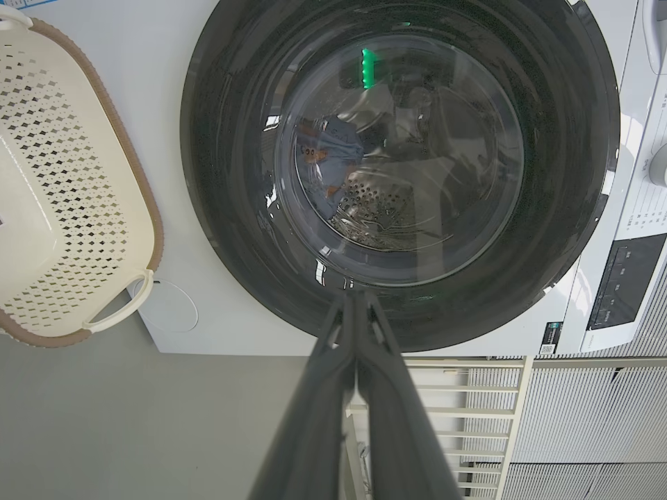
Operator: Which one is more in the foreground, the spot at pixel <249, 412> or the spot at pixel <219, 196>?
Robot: spot at pixel <219, 196>
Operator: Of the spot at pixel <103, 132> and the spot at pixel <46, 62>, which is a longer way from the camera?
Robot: spot at pixel <103, 132>
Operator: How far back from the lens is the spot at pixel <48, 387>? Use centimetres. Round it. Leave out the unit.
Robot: 44
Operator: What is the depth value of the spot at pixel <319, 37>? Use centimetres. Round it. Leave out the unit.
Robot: 32
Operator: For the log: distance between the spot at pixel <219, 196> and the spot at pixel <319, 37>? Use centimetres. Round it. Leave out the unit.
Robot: 20
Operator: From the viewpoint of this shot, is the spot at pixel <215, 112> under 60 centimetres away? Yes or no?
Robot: Yes
